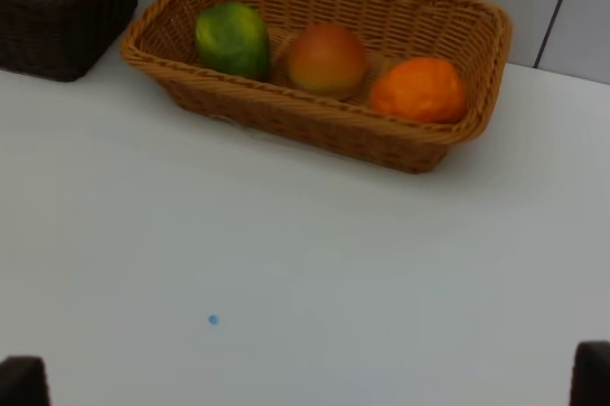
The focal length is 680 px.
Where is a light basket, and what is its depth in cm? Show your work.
Pixel: (301, 119)
Endpoints: (146, 8), (496, 100)
Size in the image = √((496 − 146)² + (100 − 8)²) = 362 px
Physical size ≈ 28.2 cm
Depth = focal length × physical size / size in the image = 680 × 28.2 / 362 = 53.0 cm
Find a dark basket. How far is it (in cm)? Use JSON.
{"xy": [31, 39], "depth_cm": 54.3}
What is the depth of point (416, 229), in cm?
49.8
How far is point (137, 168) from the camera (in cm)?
52.2
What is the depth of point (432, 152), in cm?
49.8
